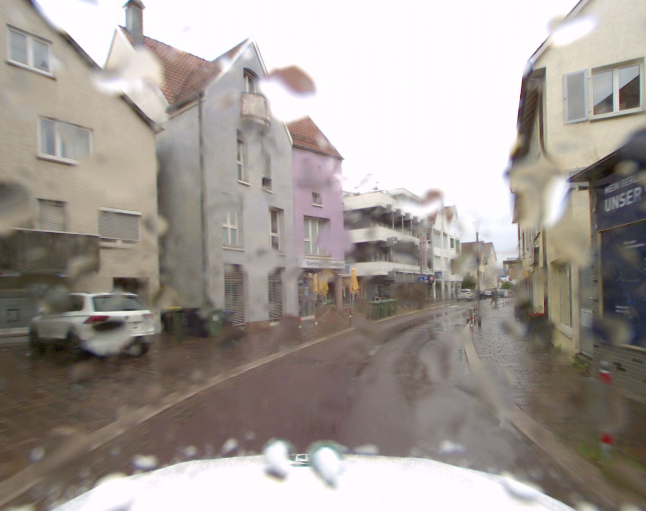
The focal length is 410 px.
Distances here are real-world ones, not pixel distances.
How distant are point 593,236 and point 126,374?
9.84 m

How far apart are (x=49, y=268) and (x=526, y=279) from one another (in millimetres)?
23512

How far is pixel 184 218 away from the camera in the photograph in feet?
54.9

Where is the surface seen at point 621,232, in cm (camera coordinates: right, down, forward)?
(452, -32, 665)

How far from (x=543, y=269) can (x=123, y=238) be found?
616 inches

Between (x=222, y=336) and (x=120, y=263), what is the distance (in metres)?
4.82

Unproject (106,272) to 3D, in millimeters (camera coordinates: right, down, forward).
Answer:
(-8016, 643, 14698)

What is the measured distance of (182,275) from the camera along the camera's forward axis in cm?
1675

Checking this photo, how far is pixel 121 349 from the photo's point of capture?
9.12m

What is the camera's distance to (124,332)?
30.2ft

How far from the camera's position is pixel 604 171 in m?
7.12

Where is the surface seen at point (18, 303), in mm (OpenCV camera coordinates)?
(-9787, 1498, 12533)

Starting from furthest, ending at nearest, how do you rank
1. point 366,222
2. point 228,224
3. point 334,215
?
point 366,222, point 334,215, point 228,224

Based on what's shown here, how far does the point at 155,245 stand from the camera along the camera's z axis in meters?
16.3

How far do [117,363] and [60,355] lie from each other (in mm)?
2180

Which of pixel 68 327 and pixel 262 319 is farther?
pixel 262 319

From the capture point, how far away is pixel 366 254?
4481 cm

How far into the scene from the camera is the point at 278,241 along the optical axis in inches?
823

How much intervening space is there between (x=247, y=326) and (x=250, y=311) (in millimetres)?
664

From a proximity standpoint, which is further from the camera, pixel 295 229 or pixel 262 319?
pixel 295 229

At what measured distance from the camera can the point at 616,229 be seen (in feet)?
22.2

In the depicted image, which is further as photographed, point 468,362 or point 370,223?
point 370,223

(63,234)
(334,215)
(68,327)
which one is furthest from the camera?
(334,215)
